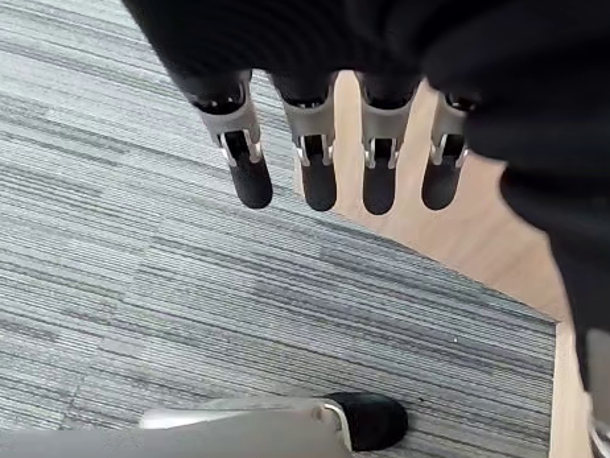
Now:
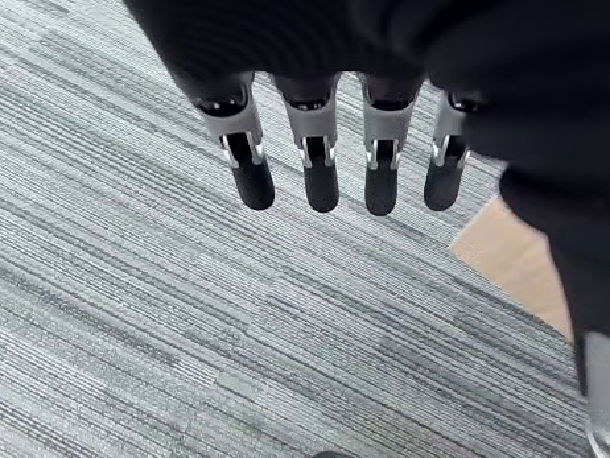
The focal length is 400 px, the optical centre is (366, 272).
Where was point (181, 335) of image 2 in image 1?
[60, 314]
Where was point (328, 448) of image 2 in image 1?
[214, 383]
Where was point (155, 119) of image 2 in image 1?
[10, 128]
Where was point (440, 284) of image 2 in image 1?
[304, 227]
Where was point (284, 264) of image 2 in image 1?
[152, 235]
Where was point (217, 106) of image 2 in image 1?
on the gripper
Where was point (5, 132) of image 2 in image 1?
out of view
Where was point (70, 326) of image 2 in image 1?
out of view
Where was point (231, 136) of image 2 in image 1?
on the gripper
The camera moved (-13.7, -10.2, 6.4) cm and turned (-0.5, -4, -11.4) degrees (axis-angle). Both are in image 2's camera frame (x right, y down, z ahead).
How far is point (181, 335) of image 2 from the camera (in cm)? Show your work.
In image 1: (60, 314)
Lens distortion: small
Without the rotation = (60, 314) rotated by (0.5, 4, 11.4) degrees = (100, 253)
Parallax in y = 253 - 335 = -82 px
Pixels from centre = 253 - 272 = -19 px
Depth = (focal length × move down - pixels from centre × move ahead) / parallax = (400 × (-10.2) - (-19) × 6.4) / (-82) = (-4080 - (-121.6)) / (-82) = -3958.4 / (-82) = 48.3 cm
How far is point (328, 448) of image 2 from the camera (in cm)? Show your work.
In image 1: (214, 383)
Lens distortion: small
Without the rotation = (214, 383) rotated by (0.5, 4, 11.4) degrees = (227, 348)
Parallax in x = 227 - 328 = -101 px
Pixels from centre = 227 - 366 = -139 px
Depth = (focal length × move right - pixels from centre × move ahead) / parallax = (400 × (-13.7) - (-139) × 6.4) / (-101) = (-5480 - (-889.6)) / (-101) = -4590.4 / (-101) = 45.4 cm
